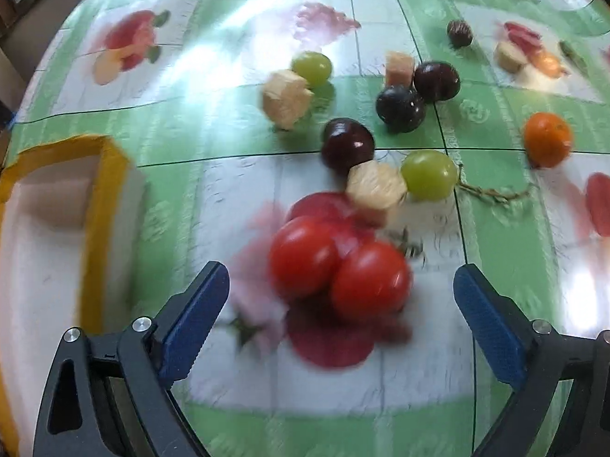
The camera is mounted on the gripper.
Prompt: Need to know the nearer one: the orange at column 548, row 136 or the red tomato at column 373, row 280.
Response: It looks like the red tomato is nearer.

